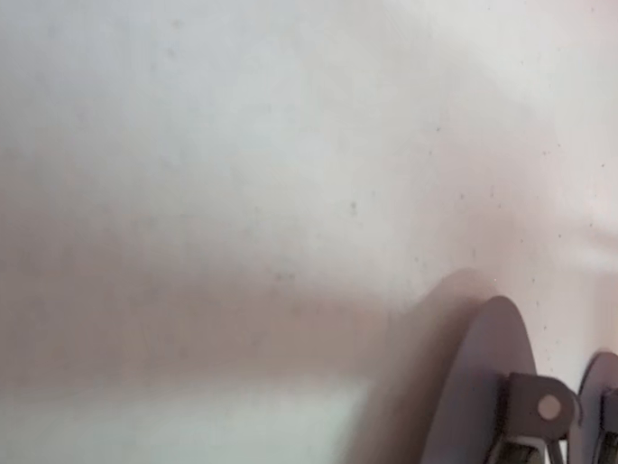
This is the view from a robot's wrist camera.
- is the camera less than 6.8 in away from the spot at (148, 76)
[A] No [B] Yes
- [B] Yes
- Which one is more distant from the lens: the spot at (270, 53) or the spot at (526, 324)?
[A] the spot at (270, 53) [B] the spot at (526, 324)
- [B] the spot at (526, 324)
- In three-dimensional space, how far apart are the spot at (526, 324) and the spot at (170, 292)?
[A] 4 in [B] 33 in [C] 8 in [D] 16 in
- [A] 4 in
- Work out how far the spot at (105, 60) is from the camera's viewpoint.
[A] 1 in [B] 11 in [C] 5 in [D] 3 in
- [D] 3 in
- camera to the spot at (170, 292) distance pls
[A] 3 in [B] 10 in [C] 5 in [D] 19 in
- [A] 3 in
- Depth reading at the spot at (127, 180)?
- 3 in.
